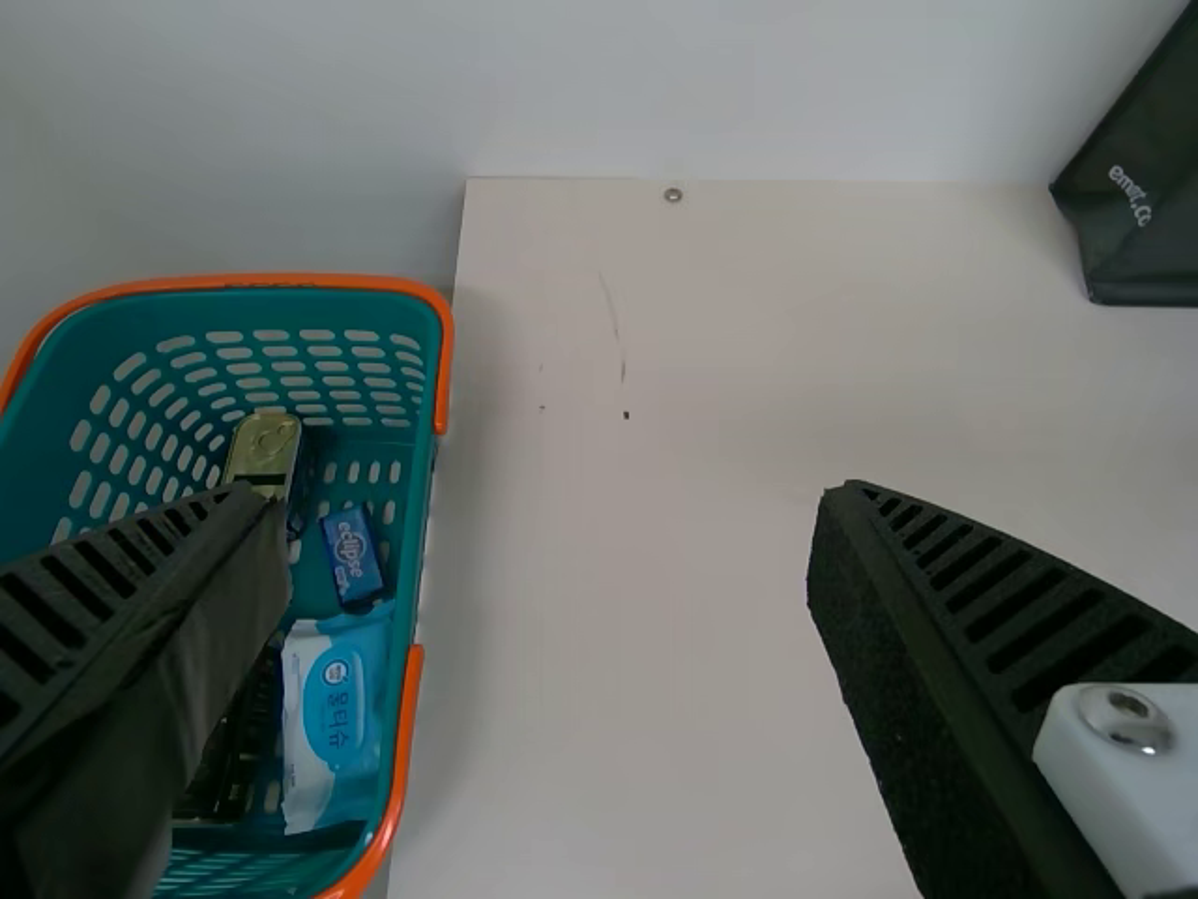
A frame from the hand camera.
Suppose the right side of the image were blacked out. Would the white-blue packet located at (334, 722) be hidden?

no

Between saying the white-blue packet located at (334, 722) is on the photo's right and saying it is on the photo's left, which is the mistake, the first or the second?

the first

